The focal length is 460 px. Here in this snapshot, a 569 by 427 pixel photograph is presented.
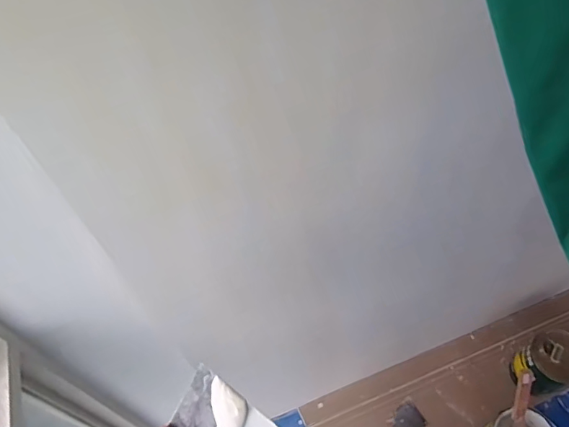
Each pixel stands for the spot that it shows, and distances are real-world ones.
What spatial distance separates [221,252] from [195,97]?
26.9 cm

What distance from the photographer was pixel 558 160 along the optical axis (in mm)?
189

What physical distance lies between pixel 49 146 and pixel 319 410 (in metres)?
1.253

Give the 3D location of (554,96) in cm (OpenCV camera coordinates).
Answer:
(10.9, -4.7, 18.0)

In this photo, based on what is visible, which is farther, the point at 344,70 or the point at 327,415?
the point at 327,415

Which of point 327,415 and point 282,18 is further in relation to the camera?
point 327,415

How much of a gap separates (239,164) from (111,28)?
201 millimetres

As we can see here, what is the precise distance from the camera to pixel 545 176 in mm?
196

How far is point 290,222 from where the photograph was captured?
691 mm

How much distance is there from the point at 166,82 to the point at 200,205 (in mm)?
173

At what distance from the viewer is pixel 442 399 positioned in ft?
4.744

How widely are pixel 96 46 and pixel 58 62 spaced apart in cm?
3.6

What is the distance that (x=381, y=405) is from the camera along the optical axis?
1.459 meters

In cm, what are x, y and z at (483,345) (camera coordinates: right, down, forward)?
(68.2, 45.1, 150.6)

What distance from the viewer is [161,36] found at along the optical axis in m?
0.475

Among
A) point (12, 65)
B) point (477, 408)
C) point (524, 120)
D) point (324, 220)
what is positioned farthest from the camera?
point (477, 408)

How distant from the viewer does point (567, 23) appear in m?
0.166

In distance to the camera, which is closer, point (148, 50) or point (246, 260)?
point (148, 50)

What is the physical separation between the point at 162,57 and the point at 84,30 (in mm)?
71

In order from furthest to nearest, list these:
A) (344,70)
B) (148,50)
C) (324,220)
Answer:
(324,220), (344,70), (148,50)

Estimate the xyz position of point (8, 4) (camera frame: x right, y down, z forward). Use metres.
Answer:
(-0.221, -0.167, 0.407)

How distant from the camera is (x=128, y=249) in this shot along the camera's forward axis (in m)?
0.638

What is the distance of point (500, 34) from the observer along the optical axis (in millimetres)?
185
